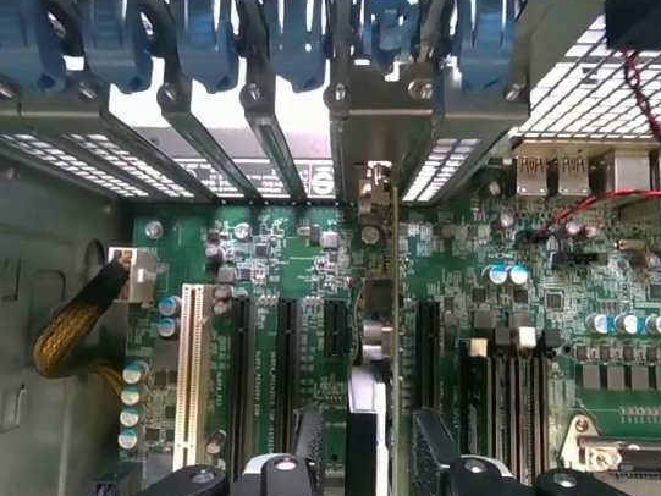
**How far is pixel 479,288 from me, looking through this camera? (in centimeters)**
Close to 21.6 cm.

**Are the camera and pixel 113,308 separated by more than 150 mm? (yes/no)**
Yes.

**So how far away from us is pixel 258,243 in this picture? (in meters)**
That's 0.222 m.

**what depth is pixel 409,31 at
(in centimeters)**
Maybe 10.3 cm.

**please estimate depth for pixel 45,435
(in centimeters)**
About 17.5 cm from the camera.

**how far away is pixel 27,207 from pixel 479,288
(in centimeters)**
Estimated: 18.1 cm.

